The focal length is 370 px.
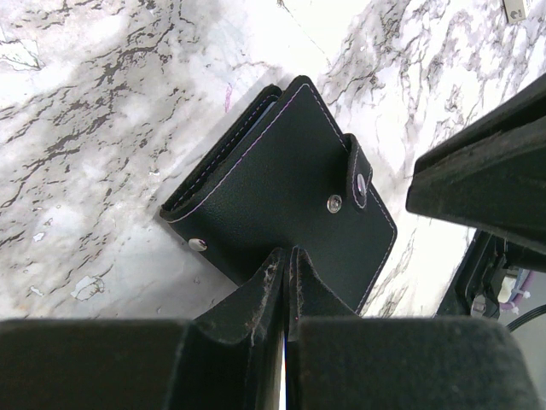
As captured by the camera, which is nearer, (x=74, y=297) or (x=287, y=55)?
(x=74, y=297)

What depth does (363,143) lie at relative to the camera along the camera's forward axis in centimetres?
20.1

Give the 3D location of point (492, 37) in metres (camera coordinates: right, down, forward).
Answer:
(0.188, -0.144, 0.299)

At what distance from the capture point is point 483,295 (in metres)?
0.33

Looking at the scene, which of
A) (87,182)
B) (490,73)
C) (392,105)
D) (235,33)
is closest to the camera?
(87,182)

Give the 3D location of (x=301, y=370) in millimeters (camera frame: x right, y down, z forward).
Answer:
(2, 14, 31)

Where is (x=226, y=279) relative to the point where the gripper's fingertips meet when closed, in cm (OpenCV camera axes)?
(-2.5, 1.0, 0.4)

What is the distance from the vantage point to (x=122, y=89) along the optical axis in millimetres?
121

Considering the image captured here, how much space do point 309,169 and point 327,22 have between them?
0.08 metres

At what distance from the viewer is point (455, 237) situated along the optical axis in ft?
0.95

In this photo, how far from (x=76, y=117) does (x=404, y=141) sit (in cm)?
18.1

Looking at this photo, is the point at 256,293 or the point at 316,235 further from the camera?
the point at 316,235

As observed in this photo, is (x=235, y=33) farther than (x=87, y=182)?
Yes

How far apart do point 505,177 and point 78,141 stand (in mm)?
129

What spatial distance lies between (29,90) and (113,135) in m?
0.02

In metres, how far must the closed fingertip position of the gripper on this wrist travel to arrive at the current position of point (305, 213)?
0.02

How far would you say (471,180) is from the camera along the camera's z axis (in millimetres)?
113

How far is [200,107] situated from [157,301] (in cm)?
7.2

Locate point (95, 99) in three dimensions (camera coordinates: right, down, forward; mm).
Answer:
(-53, -32, 117)

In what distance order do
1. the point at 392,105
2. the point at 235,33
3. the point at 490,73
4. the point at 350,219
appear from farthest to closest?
the point at 490,73 > the point at 392,105 > the point at 350,219 > the point at 235,33

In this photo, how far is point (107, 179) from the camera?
12.1 cm

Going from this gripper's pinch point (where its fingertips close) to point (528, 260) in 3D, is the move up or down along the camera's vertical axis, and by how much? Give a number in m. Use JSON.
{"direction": "down", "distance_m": 0.032}

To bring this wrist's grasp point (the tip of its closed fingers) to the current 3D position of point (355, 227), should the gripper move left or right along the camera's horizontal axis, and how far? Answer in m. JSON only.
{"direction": "right", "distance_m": 0.034}

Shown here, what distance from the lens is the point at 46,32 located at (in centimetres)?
10.8

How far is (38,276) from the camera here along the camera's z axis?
11.2 centimetres

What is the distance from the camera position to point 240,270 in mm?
141

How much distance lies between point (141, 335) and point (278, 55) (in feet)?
0.48
